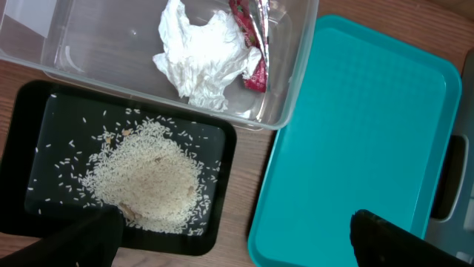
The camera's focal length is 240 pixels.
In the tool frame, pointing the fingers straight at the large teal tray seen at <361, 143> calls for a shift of 8.2 inches to the right and 4.7 inches down.
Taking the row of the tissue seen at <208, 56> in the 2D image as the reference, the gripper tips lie below it.
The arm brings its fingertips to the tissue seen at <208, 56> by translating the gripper 1.6 inches to the left, 0.9 inches up and 10.6 inches forward.
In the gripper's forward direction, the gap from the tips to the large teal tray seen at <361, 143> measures 11.2 inches.
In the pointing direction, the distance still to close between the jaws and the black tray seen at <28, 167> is 7.6 inches.
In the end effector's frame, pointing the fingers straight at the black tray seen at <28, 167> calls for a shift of 10.9 inches to the left and 4.2 inches down.
